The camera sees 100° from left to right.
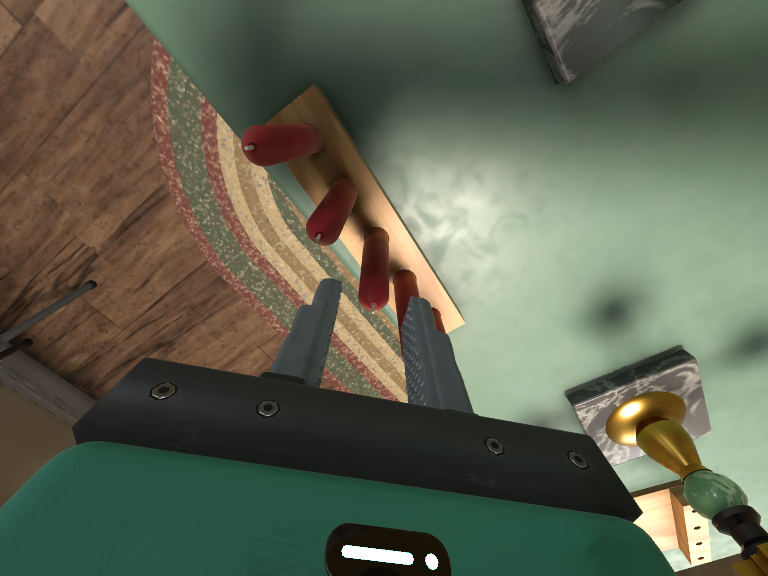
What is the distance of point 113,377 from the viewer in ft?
4.561

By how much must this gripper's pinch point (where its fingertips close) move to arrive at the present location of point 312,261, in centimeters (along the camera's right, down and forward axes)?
(-25.1, -10.4, 99.1)

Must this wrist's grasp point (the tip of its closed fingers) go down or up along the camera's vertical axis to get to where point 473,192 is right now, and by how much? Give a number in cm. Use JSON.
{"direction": "up", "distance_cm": 9.1}

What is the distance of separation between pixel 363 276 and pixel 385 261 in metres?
0.027

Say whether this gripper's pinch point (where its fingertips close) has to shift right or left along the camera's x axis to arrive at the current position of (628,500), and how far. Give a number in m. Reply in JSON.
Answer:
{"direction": "right", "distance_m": 0.058}

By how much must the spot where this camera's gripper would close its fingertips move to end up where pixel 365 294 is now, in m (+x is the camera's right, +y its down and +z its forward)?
(-0.004, -0.005, 0.006)

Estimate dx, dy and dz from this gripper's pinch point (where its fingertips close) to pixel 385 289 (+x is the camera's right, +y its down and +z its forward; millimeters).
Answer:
(7, -8, 9)

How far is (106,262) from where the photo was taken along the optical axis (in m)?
1.157

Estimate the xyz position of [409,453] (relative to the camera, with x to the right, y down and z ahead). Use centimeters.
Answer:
(0.5, 3.4, 6.6)

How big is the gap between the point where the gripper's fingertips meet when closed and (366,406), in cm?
9.2

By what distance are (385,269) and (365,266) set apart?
0.012 meters

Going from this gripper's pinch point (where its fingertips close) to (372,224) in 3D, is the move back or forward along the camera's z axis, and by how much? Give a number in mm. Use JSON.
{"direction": "forward", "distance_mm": 99}

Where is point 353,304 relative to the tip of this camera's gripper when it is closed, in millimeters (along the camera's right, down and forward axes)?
(-111, 55, 1072)

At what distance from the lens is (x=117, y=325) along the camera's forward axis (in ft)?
4.180

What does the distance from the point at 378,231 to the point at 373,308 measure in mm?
107

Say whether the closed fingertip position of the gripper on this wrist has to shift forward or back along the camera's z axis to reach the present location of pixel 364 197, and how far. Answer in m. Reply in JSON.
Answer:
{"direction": "forward", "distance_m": 0.089}

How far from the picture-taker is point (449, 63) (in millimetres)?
237

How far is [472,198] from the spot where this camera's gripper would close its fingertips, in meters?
0.166

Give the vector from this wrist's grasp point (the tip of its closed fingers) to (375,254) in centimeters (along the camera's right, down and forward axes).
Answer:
(0.0, -3.0, 4.5)

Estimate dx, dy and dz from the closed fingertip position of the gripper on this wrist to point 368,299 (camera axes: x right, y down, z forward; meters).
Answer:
(-0.002, -0.003, 0.004)
